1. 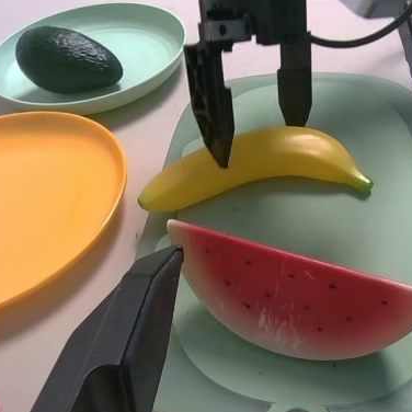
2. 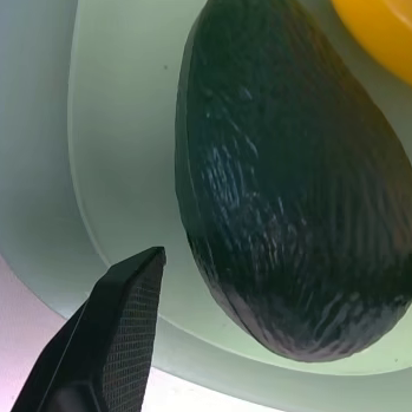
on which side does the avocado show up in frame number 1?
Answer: Left.
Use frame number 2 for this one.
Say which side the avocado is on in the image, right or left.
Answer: Right.
